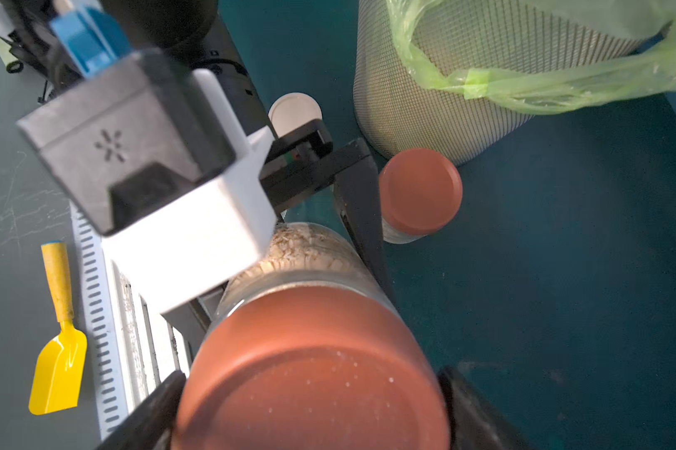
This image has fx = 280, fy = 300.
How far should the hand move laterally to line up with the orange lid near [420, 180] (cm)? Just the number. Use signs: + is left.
-11.6
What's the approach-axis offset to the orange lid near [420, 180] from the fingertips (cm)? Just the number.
21.2
